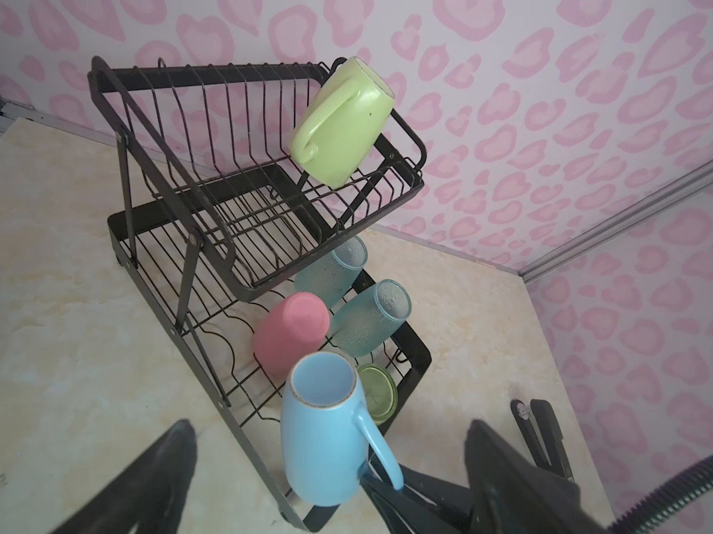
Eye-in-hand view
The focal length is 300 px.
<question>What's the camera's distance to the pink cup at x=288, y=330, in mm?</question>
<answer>about 330 mm</answer>
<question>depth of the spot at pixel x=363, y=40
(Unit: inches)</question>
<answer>about 16.4 in</answer>
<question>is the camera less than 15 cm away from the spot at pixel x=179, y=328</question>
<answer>no</answer>
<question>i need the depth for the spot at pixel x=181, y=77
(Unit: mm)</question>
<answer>about 243 mm</answer>
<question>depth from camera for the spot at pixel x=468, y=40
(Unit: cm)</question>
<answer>about 43.6 cm</answer>
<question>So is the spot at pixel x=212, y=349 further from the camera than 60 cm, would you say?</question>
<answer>no</answer>
